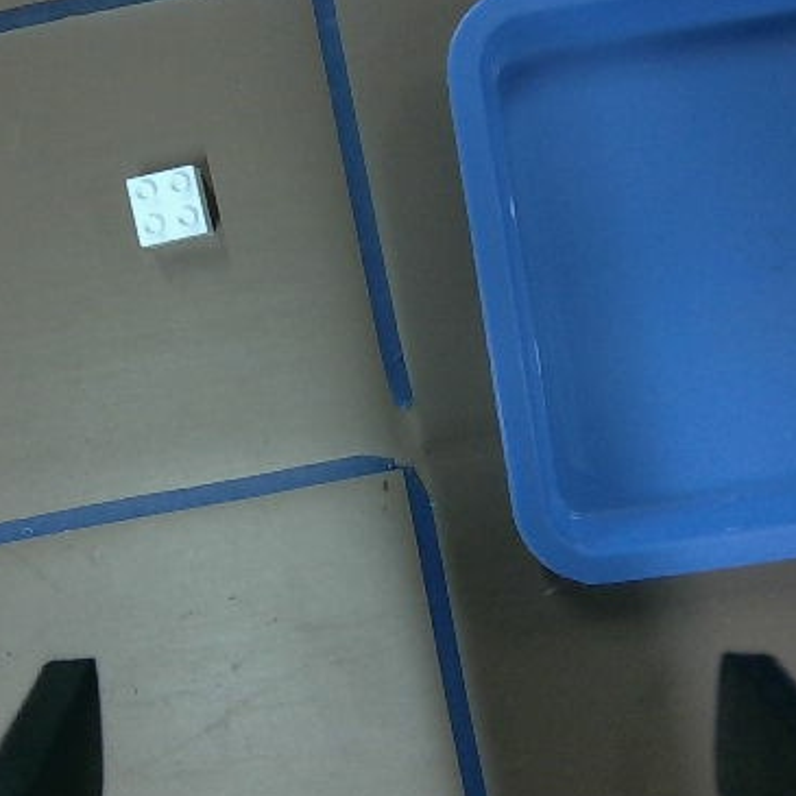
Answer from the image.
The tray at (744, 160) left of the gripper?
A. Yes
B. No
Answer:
B.
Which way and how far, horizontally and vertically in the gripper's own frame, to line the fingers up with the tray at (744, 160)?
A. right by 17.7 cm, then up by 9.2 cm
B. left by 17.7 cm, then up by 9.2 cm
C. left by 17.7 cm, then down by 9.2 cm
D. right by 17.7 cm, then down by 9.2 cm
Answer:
A.
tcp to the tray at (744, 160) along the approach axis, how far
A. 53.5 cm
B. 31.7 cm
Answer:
B.
